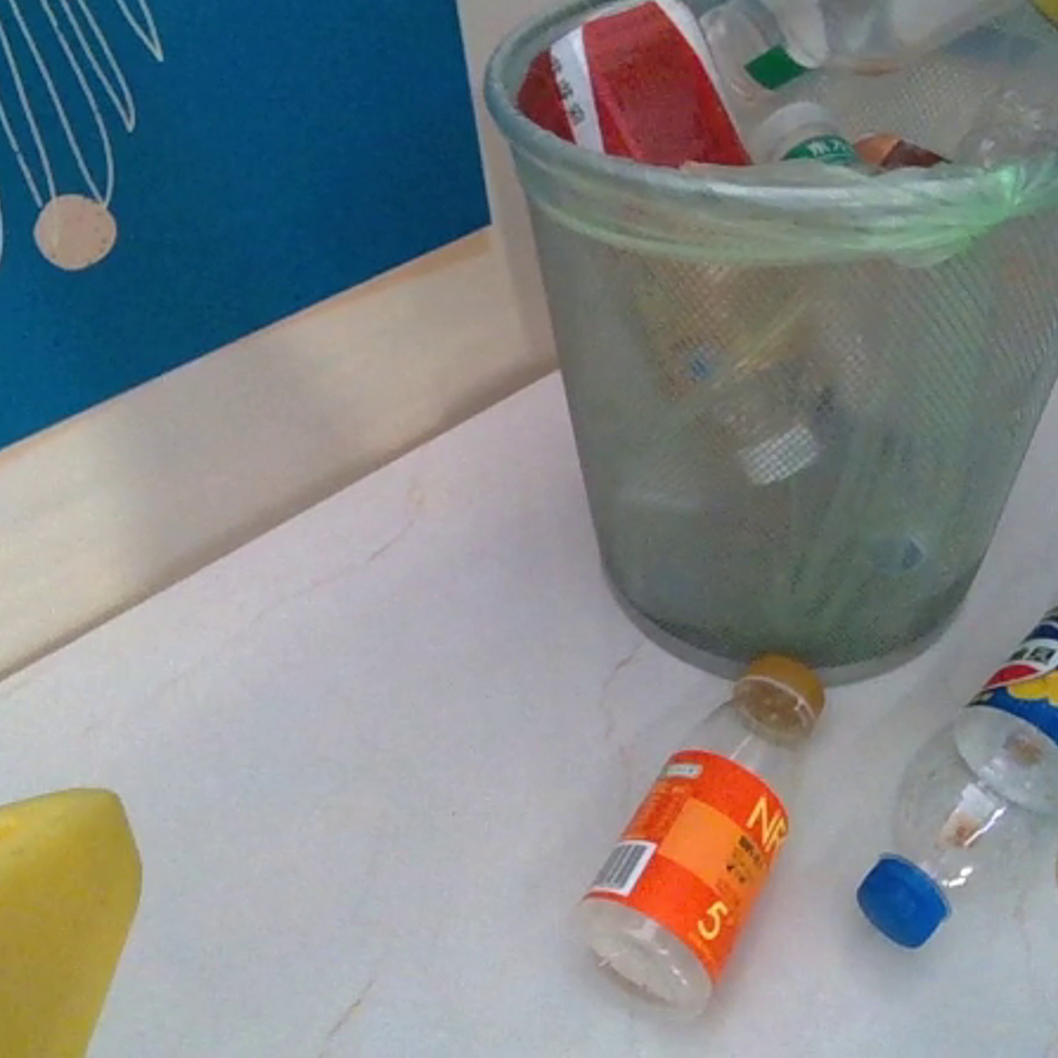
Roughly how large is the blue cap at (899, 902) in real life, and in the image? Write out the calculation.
Physical size: about 2.8 cm
Edges: (876, 926), (927, 876)
Size in pixels = sqrt((927 - 876)^2 + (926 - 876)^2) = 71 px
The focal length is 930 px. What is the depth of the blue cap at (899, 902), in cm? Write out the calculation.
Distance = focal length * physical size / size in pixels = 930 * 2.8 / 71 = 36.7 cm
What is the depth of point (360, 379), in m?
0.587
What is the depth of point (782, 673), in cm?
42.9
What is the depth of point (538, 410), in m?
0.653
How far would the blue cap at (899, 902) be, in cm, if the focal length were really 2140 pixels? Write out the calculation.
Distance = focal length * physical size / size in pixels = 2140 * 2.8 / 71 = 84.4 cm
